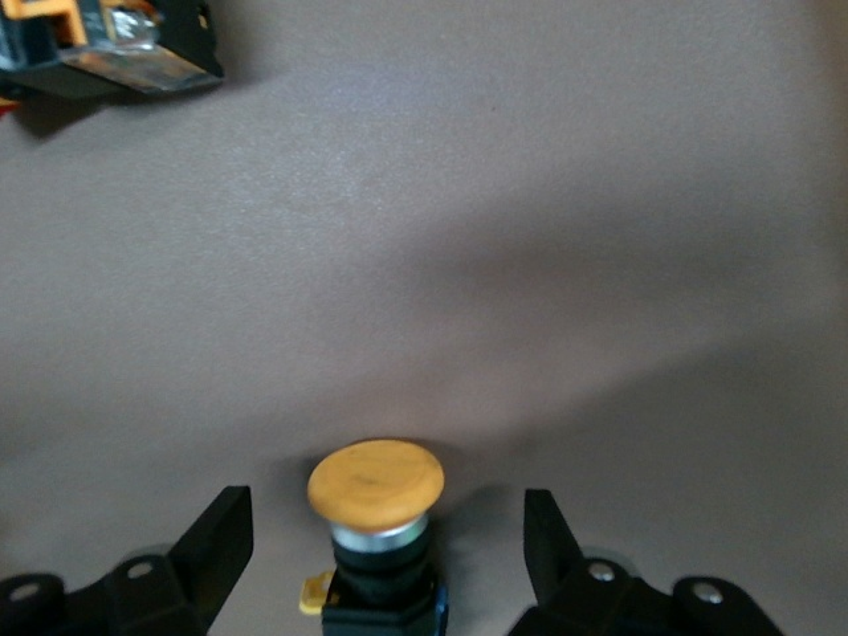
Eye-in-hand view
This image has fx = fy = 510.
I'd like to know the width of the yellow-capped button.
3.9 centimeters

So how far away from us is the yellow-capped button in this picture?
14.2 centimeters

